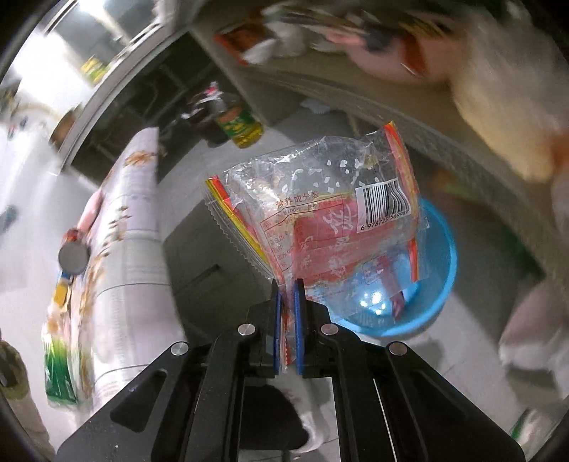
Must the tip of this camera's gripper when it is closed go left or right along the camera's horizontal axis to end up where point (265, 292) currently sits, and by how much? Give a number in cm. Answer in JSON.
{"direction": "left", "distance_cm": 7.1}

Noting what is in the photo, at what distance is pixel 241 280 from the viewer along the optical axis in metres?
0.660

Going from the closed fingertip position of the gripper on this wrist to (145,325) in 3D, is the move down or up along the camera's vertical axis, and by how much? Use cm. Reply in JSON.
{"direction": "down", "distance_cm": 4.2}

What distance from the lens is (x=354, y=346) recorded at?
6.6 centimetres

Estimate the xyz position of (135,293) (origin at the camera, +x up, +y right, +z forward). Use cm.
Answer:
(-5.4, -14.9, 16.7)

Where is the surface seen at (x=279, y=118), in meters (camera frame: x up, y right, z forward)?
(0.568, -0.049, 0.940)

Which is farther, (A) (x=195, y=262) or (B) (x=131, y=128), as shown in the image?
(B) (x=131, y=128)

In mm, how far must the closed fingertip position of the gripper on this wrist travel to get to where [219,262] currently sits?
648

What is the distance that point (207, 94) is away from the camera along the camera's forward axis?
80.1cm

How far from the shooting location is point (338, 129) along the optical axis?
757 millimetres

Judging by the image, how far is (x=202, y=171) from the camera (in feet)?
3.292

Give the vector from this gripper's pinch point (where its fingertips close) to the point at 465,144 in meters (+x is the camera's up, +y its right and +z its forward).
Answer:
(0.143, 0.203, 0.045)

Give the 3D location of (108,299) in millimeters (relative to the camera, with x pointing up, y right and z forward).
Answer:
(-59, -172, 148)

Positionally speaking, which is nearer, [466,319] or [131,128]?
[466,319]

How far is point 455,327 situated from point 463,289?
89 millimetres

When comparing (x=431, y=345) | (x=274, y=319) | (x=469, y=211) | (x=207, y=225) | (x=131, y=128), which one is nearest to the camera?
(x=274, y=319)

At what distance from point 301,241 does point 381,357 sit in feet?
0.254

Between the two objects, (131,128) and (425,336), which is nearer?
(425,336)

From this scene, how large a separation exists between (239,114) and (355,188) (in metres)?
0.972

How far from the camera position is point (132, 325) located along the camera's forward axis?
0.142 meters

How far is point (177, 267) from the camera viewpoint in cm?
80.7

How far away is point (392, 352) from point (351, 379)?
2.0 centimetres

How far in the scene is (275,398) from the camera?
0.366 metres

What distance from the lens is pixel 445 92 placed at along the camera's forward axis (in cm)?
20.3

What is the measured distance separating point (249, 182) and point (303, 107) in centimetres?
97.2

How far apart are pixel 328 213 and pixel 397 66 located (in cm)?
32.8

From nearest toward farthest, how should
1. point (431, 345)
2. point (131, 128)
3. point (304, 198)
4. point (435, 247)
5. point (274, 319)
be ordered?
point (274, 319)
point (304, 198)
point (435, 247)
point (431, 345)
point (131, 128)
